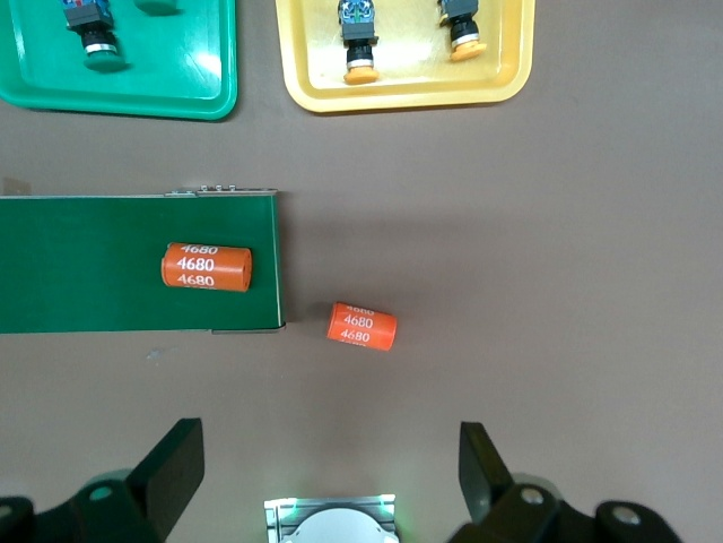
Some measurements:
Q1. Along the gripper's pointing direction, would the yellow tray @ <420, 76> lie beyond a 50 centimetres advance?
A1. No.

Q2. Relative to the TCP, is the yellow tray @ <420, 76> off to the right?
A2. Yes.

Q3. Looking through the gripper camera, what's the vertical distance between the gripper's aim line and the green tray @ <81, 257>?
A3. It's 4.2 centimetres up.

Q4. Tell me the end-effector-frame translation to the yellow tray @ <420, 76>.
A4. The TCP reaches the yellow tray @ <420, 76> after a tool-frame translation of 7.7 centimetres to the right, 24.1 centimetres up and 35.4 centimetres forward.

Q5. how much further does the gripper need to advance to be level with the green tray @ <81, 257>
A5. Roughly 30.5 centimetres ahead of the tips.

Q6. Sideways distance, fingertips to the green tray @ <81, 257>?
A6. For the green tray @ <81, 257>: 28.6 centimetres to the left.

